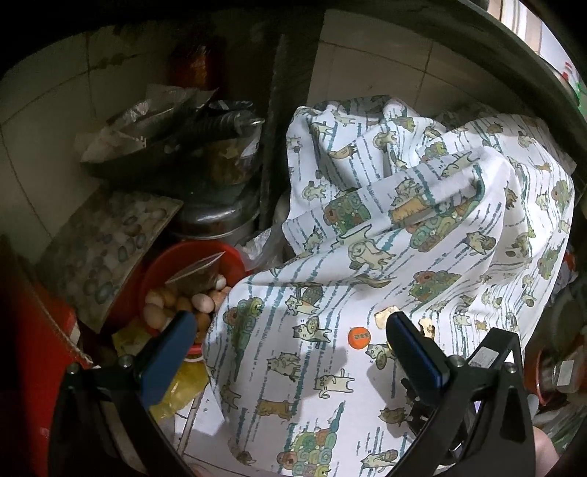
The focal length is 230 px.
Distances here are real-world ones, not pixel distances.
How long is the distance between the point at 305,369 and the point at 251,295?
117 mm

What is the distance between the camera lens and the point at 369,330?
0.293m

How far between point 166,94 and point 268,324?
555mm

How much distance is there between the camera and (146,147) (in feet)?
0.909

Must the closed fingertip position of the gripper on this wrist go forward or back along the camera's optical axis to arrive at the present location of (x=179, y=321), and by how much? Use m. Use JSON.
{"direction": "back", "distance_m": 0.040}

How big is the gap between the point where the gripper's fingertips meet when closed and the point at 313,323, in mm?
177

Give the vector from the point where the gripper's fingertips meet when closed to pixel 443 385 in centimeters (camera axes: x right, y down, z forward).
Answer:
(5.4, 1.5, -7.5)

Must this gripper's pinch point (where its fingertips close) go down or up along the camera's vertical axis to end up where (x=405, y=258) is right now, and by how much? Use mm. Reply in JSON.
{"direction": "up", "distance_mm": 24}

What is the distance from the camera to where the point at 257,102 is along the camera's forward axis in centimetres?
33.0

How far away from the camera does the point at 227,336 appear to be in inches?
11.04

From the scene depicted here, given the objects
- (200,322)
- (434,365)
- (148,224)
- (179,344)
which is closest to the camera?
(434,365)

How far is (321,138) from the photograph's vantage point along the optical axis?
322 mm

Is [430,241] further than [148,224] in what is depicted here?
No

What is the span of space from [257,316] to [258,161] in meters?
0.271

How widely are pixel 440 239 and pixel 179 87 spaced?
0.612m

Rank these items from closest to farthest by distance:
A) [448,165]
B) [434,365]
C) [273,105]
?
[434,365] → [448,165] → [273,105]

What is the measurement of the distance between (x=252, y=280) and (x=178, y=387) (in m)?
0.263

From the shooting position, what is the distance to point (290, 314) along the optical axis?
28.4 centimetres

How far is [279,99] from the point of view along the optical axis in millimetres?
329

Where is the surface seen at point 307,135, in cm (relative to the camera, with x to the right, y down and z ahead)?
(2.7, -19.0, 34.9)

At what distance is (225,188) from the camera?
0.355 meters

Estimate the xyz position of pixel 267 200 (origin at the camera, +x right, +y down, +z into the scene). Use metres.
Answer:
(-0.054, -0.103, 0.489)

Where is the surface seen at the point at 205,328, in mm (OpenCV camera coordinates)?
(-175, 166, 413)

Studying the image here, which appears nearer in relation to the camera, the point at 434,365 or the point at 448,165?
the point at 434,365

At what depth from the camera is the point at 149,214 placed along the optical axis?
0.374 meters

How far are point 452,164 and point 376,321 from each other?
23.3cm

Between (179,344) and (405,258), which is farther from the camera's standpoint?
(405,258)
